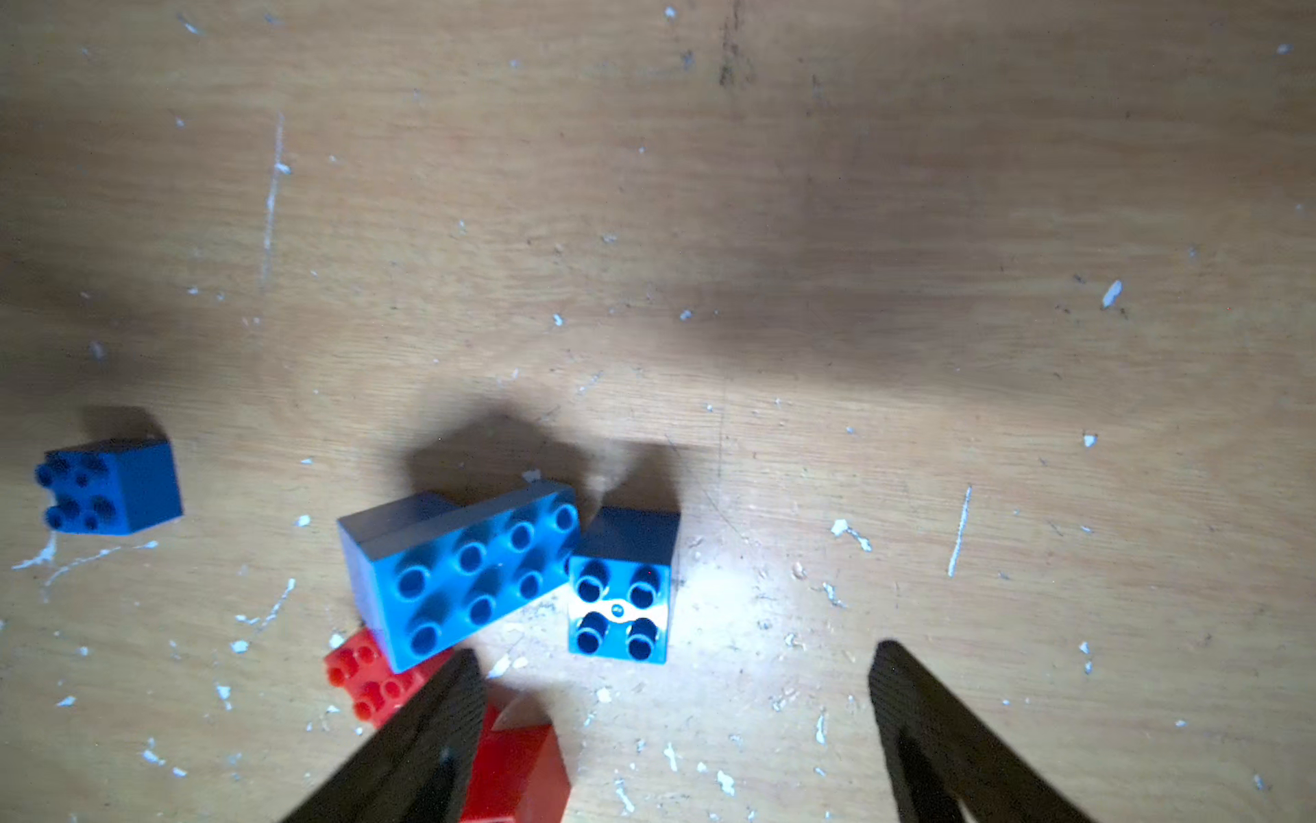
Edge to edge, how wide is the dark blue brick at (x=619, y=610)? No need to be exact.
=> approximately 29 mm
